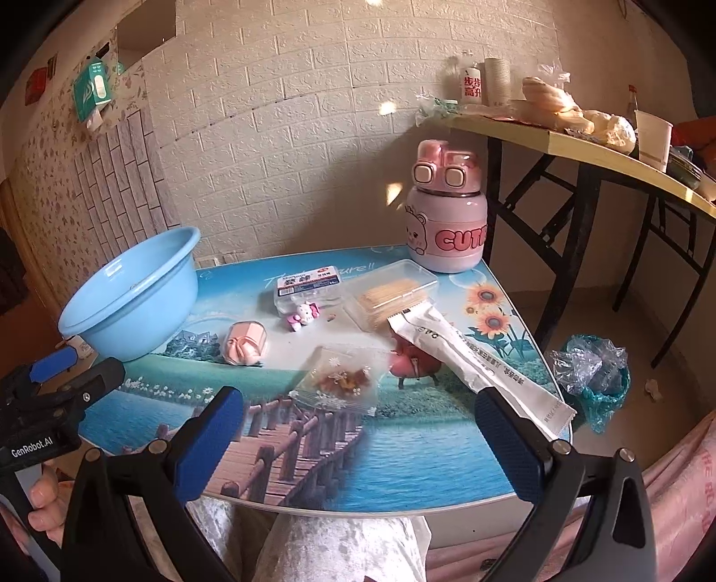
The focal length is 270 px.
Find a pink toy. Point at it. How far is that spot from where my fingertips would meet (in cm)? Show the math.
Where the fingertips would meet: pixel (361, 383), depth ≈ 12.9 cm
Pink toy: pixel (307, 312), depth ≈ 27.6 cm
Ahead = object depth - fingertip depth = 27.6 - 12.9 = 14.7 cm
Right of the fingertips ≈ -5.4 cm
Down from the fingertips ≈ -3.2 cm
Total distance = sqrt(ahead^2 + right^2 + down^2) = sqrt(14.7^2 + (-5.4)^2 + (-3.2)^2) = 16.0 cm
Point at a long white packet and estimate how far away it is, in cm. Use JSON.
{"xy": [421, 324], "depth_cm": 24.6}
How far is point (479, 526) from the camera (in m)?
0.469
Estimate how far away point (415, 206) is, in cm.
30.4
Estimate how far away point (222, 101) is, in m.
0.573
